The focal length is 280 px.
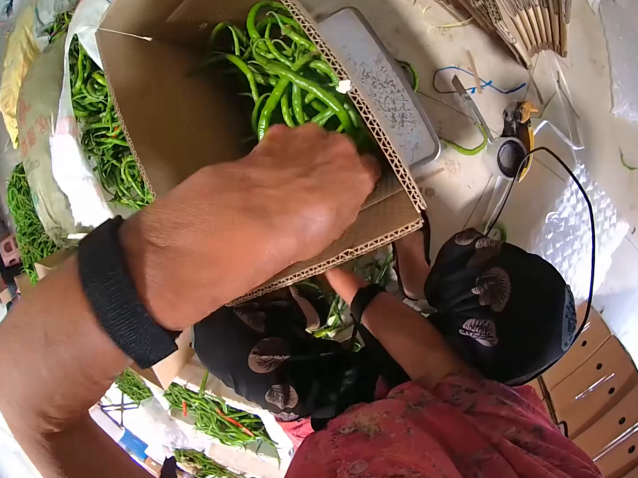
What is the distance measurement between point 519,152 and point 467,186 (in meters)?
0.144

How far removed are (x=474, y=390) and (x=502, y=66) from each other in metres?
0.588

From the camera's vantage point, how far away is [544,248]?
47.6 cm

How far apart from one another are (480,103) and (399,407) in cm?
55.7

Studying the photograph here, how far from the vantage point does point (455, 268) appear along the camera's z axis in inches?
13.50

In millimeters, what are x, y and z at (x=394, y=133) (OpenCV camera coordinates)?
(132, -183, 447)

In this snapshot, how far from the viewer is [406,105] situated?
42.3 cm

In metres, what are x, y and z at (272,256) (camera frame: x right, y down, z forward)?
(-0.020, 0.008, 0.117)

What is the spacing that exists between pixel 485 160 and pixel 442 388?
1.538 ft

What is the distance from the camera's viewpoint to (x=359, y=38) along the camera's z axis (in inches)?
15.52

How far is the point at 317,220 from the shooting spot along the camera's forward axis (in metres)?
0.131

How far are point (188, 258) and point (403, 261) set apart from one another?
0.511 meters

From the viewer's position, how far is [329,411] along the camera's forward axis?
35.4 cm

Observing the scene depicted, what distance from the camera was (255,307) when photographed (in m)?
0.351

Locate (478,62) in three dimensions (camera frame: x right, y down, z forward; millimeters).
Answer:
(331, -358, 416)

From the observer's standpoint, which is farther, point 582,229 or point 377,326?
point 582,229

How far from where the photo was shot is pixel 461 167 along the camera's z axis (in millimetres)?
517

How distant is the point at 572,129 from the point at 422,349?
59.4 cm

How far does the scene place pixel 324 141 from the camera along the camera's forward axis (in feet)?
0.507
